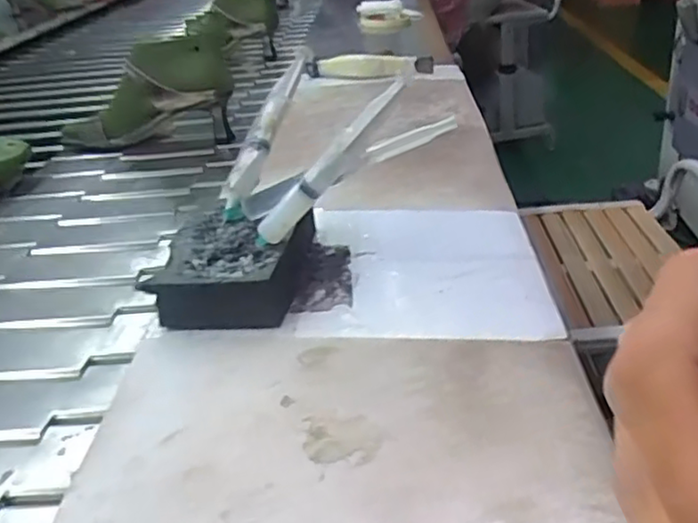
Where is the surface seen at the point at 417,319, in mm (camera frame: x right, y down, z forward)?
(41, 35, 415)

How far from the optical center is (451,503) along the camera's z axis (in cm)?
29.4

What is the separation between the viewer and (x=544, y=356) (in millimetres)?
377

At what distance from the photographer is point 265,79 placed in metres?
1.245

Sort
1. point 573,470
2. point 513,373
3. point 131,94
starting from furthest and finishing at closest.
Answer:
point 131,94 > point 513,373 > point 573,470

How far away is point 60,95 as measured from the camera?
5.402 ft

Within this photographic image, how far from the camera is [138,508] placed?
0.309 meters

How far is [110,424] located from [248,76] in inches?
37.92

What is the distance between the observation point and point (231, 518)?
0.977ft

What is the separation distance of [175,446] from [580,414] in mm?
197

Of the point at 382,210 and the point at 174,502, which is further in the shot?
the point at 382,210

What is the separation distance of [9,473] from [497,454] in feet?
0.937

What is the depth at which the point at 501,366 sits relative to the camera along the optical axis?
36.9cm

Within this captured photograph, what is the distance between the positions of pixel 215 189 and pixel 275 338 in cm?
39.7

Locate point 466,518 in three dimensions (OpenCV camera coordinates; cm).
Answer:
(4.8, 10.6, 28.6)

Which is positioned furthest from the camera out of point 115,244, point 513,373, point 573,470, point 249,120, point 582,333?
point 249,120

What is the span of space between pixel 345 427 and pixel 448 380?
0.063 metres

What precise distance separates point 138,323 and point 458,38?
2012 millimetres

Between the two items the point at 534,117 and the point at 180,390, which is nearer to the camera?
the point at 180,390

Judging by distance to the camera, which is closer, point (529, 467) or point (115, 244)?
point (529, 467)

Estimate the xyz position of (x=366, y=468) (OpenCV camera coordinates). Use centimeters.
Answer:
(0.8, 9.3, 31.5)

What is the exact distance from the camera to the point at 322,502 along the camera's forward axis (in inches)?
11.81

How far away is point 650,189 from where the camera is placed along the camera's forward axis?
2.070 m
